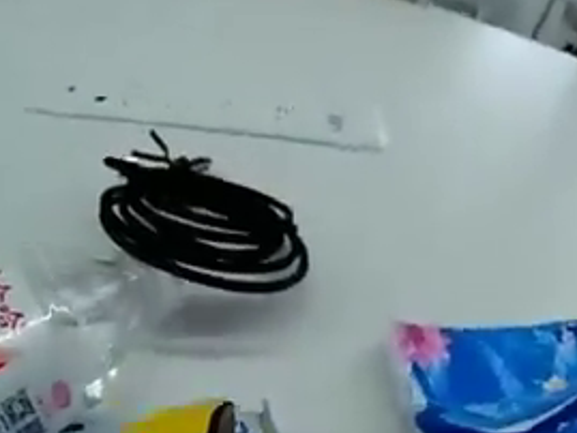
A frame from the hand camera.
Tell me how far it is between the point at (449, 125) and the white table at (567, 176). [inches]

5.1in.

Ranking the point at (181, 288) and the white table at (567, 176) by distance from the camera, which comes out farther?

The white table at (567, 176).

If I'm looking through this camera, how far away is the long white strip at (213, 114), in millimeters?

348mm.

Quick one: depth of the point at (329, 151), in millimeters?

336mm.

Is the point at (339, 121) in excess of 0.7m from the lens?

Nope.

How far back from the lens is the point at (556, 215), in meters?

0.324m.

